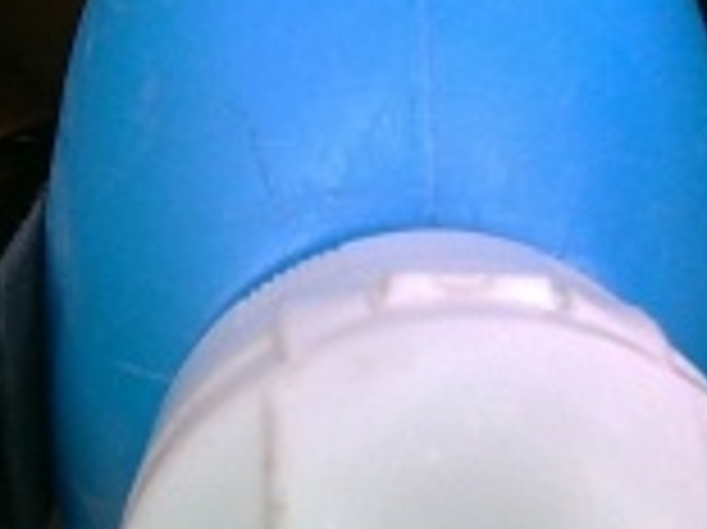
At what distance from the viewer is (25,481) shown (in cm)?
8.5

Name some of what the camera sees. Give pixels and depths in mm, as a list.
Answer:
- blue bottle (403, 79): 74 mm
- white cap (462, 513): 55 mm

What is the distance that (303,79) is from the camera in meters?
0.075

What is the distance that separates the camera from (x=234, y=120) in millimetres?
75

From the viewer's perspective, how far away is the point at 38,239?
0.088 metres

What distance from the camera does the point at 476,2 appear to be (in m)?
0.076

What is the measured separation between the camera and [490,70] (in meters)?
0.075

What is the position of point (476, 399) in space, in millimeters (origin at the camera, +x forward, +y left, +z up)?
(57, -7, -7)

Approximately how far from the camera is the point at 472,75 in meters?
0.075

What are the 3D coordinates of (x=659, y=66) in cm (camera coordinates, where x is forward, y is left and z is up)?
(8.2, -2.5, 1.6)

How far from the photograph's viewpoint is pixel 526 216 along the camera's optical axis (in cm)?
7.4
